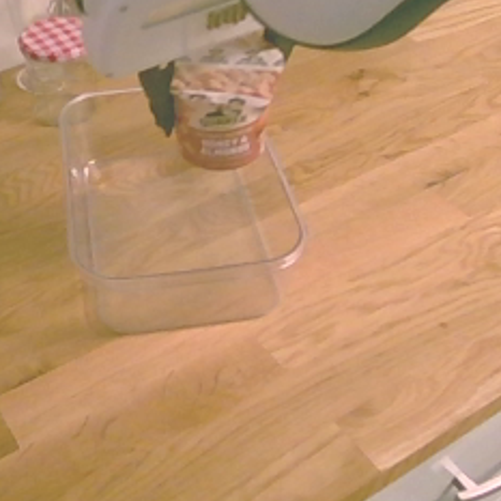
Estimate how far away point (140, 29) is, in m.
0.544
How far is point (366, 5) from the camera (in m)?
0.355
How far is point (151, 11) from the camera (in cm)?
53.6
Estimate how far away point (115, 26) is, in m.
0.529
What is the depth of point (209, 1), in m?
0.551
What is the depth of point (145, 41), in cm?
55.2
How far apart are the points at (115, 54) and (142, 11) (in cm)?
3.6
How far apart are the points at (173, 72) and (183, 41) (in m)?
0.037
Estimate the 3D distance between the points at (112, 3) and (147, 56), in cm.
6.0
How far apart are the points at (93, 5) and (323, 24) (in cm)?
19.6
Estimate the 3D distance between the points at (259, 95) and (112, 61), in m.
0.160
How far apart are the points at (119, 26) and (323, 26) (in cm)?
18.8
